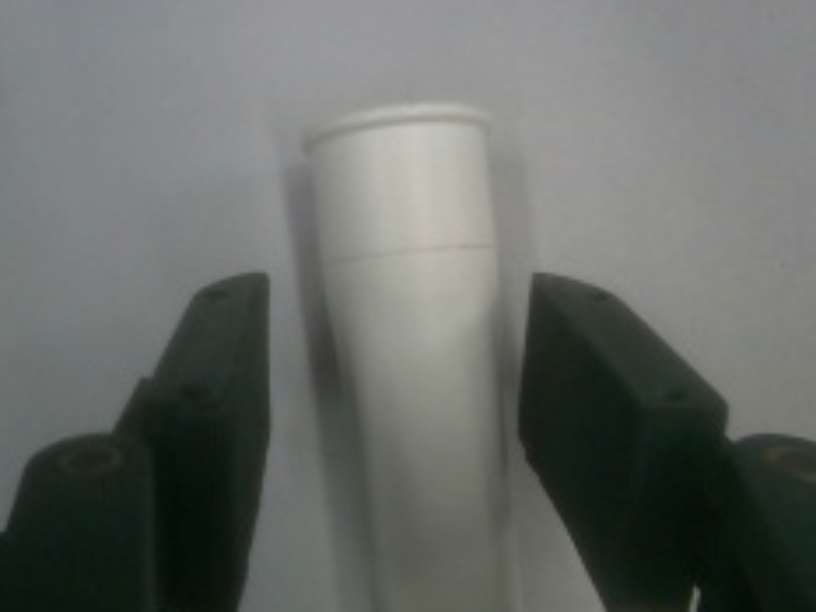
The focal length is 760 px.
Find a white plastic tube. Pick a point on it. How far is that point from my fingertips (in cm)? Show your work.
Where the fingertips would meet: at (388, 324), depth ≈ 11.2 cm
White plastic tube: at (397, 159), depth ≈ 9.8 cm
Ahead = object depth − fingertip depth = 9.8 − 11.2 = -1.4 cm
Right of the fingertips ≈ 0.0 cm
Down from the fingertips ≈ -2.2 cm
Distance = √(ahead² + right² + down²) = √((-1.4)² + 0.0² + (-2.2)²) = 2.6 cm
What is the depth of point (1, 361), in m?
0.121
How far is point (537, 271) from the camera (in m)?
0.119
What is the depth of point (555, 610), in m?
0.115
